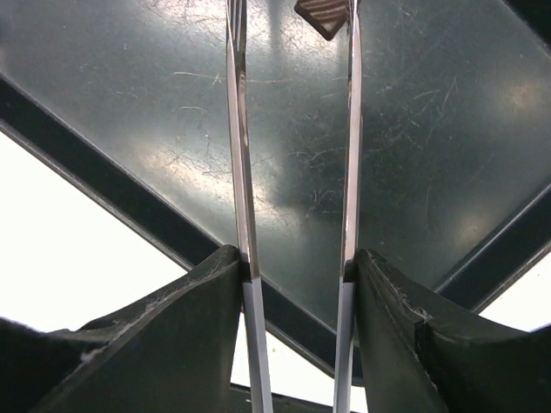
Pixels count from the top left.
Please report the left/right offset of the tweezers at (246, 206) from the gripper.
left 1.7 centimetres

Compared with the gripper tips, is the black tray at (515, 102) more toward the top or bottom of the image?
top

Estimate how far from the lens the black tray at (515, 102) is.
21.1 centimetres

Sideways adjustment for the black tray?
right 12.2 centimetres

